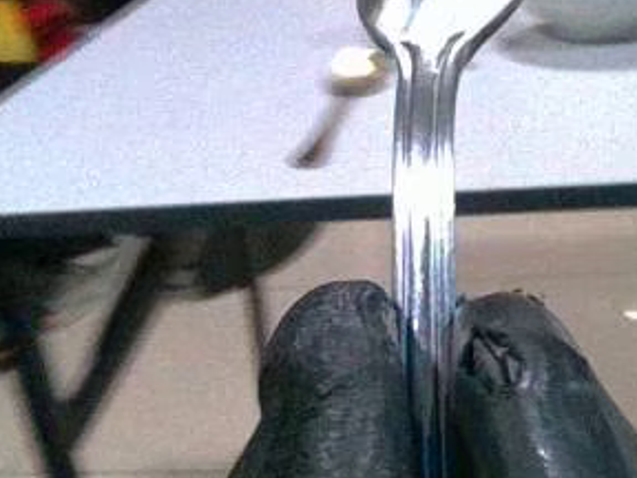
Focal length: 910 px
[request] How far back from the lens is pixel (585, 377)? Give it in inches.
[reply] 3.0 inches
[request] What's the range from the camera to pixel (310, 315)? Give it in inches.
[reply] 3.5 inches
[request] Depth check: which is nearer the camera, pixel (478, 25) or pixel (589, 377)?
[reply] pixel (589, 377)
[request] Does pixel (542, 315) lie beyond 5 inches of the camera?
[reply] nope
[request] distance camera pixel (421, 131)
Give it in inches.
[reply] 4.4 inches
